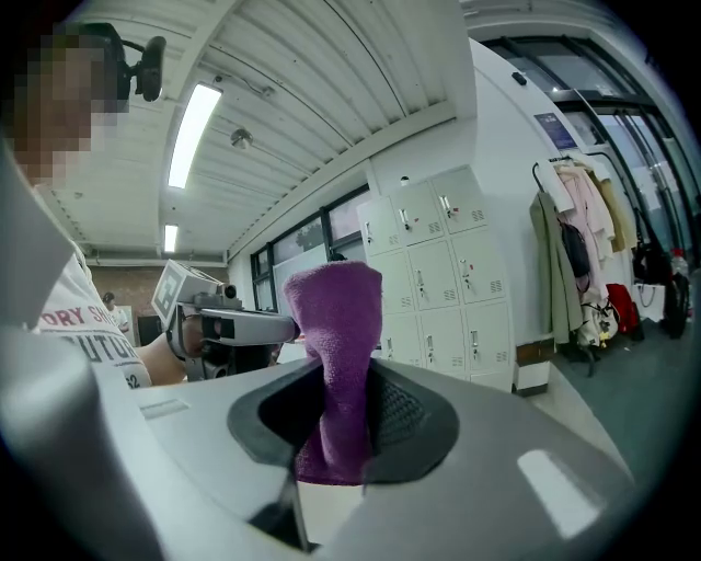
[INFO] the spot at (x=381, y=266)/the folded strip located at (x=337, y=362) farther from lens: The spot at (x=381, y=266).
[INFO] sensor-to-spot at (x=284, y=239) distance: 10.4 ft.
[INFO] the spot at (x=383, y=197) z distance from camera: 4.0 ft.
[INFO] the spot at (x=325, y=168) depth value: 6.7 ft.
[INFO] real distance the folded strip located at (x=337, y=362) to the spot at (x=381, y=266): 3.9 ft.
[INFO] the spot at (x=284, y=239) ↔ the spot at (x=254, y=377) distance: 11.3 ft.
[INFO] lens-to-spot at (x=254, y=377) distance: 0.2 ft.
